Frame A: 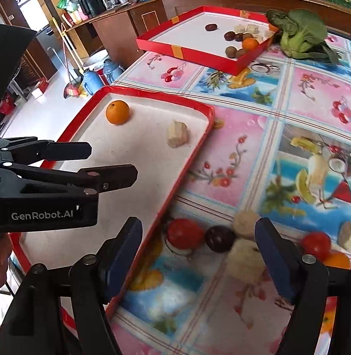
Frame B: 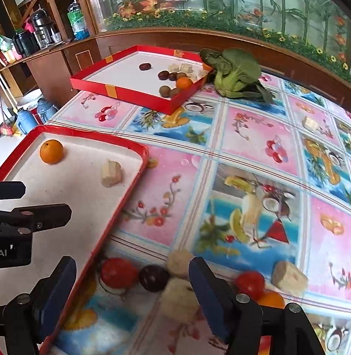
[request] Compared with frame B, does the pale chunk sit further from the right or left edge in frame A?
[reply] left
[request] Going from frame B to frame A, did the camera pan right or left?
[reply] left
